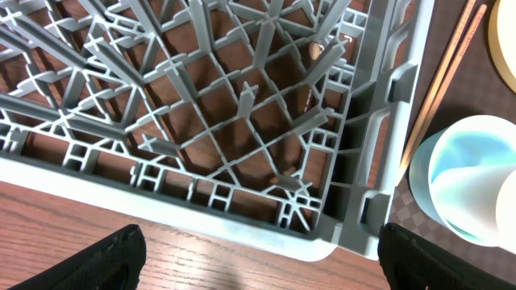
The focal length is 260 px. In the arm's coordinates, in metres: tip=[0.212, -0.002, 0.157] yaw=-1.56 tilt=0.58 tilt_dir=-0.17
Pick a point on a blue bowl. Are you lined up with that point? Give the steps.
Blue bowl: at (456, 145)
Where the gripper would land: (238, 197)
Error right in the image ≈ 0.233 m
Error up in the image ≈ 0.056 m
Image right, in the arm's axes = (cos(yaw), sin(yaw)) = (cos(-1.56), sin(-1.56)) = (0.011, -1.000)
Image up, in the arm's axes = (-sin(yaw), cos(yaw)) = (1.000, 0.011)
Move = error right × image right + error up × image up = 0.233 × (0.011, -1.000) + 0.056 × (1.000, 0.011) = (0.059, -0.232) m
Target = tip + move = (0.212, -0.002) + (0.059, -0.232) = (0.271, -0.234) m
Length of the move = √(0.059² + (-0.232)²) = 0.239 m
Lined up (within 0.02 m)? 0.239 ≥ 0.02, so no
